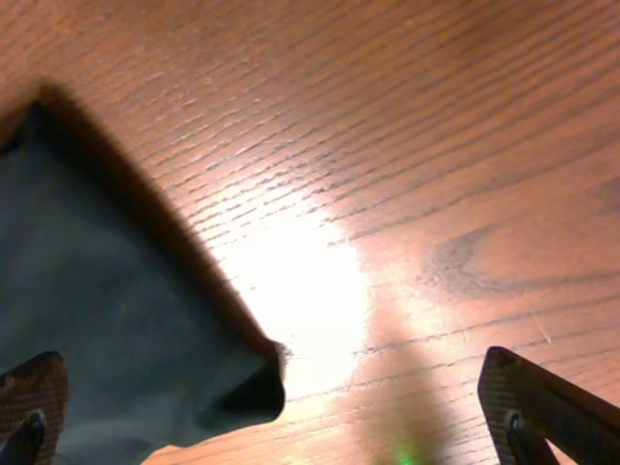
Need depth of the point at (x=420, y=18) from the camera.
155 mm

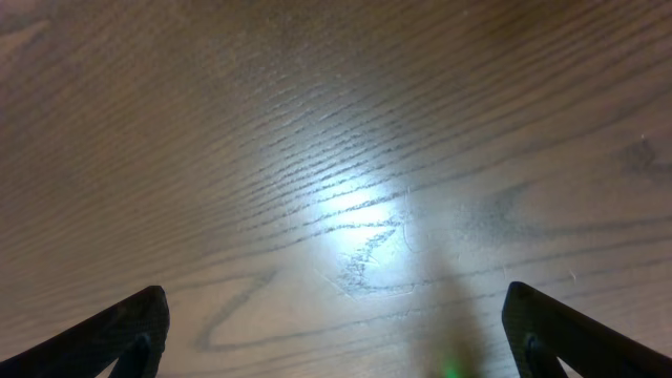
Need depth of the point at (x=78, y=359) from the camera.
66 mm

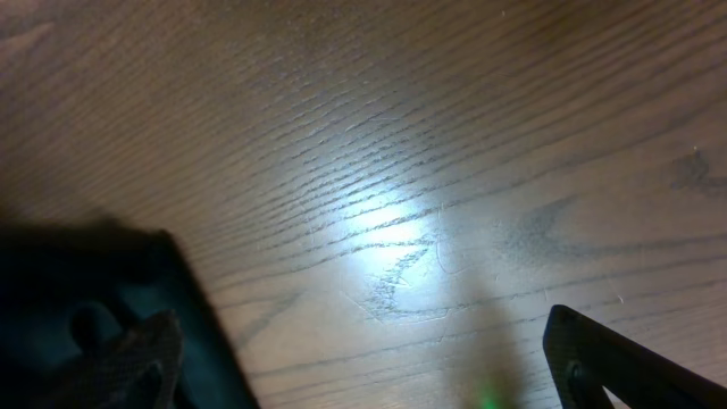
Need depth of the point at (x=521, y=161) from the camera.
176 mm

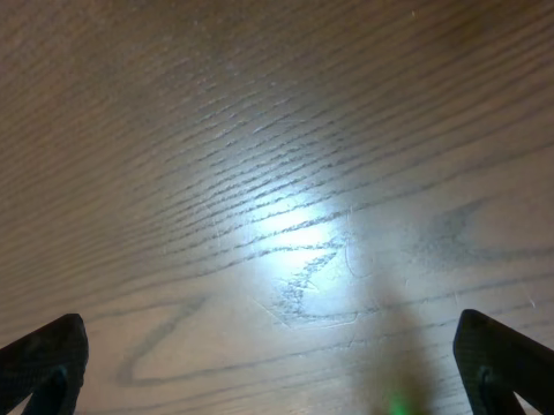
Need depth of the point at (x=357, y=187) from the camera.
187 mm

